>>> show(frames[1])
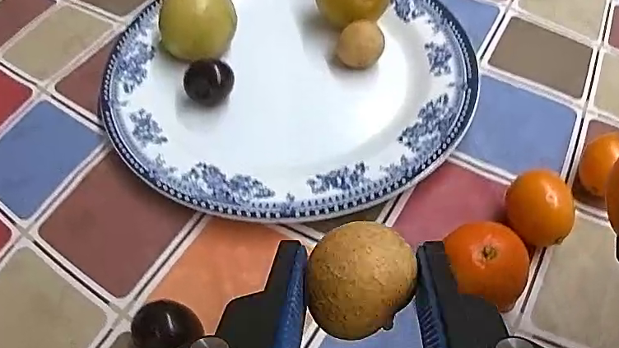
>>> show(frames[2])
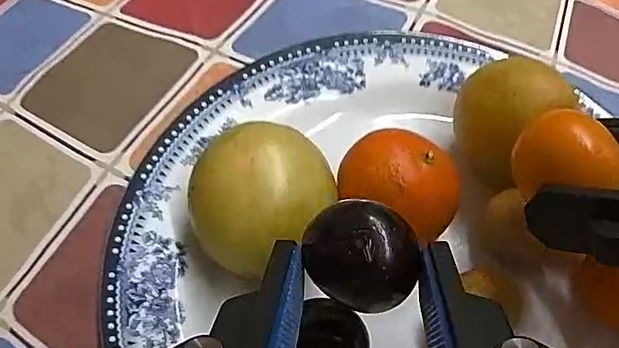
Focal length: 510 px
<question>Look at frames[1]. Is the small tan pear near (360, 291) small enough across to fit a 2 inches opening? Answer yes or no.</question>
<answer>yes</answer>
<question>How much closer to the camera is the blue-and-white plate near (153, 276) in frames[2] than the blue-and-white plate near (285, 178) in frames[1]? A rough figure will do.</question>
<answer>4 inches</answer>
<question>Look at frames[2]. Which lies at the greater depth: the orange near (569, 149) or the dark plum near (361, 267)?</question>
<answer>the orange</answer>
